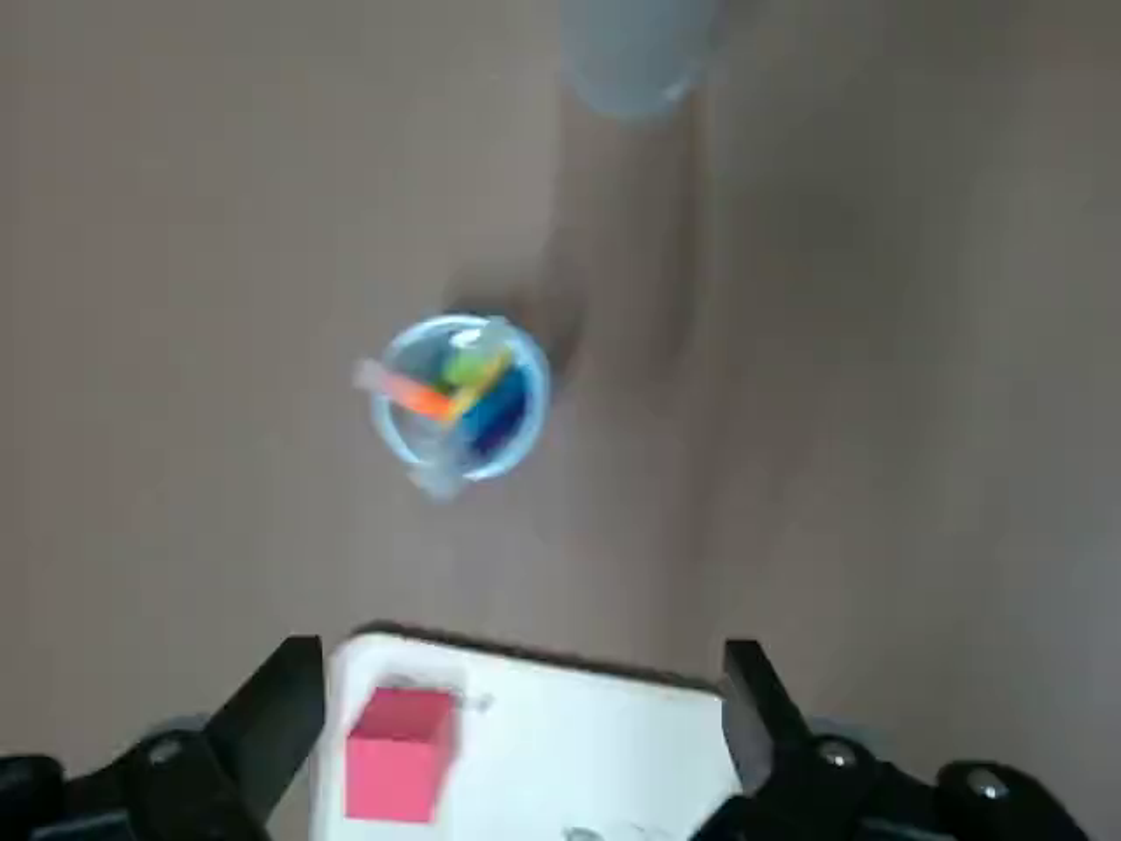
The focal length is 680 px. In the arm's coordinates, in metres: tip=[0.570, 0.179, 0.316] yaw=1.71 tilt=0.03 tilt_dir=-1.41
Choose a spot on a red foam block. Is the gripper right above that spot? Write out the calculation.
Red foam block: pixel (403, 736)
Spot straight below the gripper: (574, 447)
Error right in the picture ≈ -0.110 m
Error up in the picture ≈ -0.185 m
Picture right, in the arm's axes = (cos(yaw), sin(yaw)) = (cos(1.71), sin(1.71)) = (-0.139, 0.990)
Picture up, in the arm's axes = (-sin(yaw), cos(yaw)) = (-0.990, -0.139)
Move = error right · picture right + error up · picture up = -0.110 · (-0.139, 0.990) + (-0.185) · (-0.990, -0.139) = (0.198, -0.083) m
Goal = tip + move = (0.570, 0.179) + (0.198, -0.083) = (0.768, 0.096) m
Length of the move = √(0.198² + (-0.083)²) = 0.215 m
Lined up (within 0.02 m)? 0.215 ≥ 0.02, so no
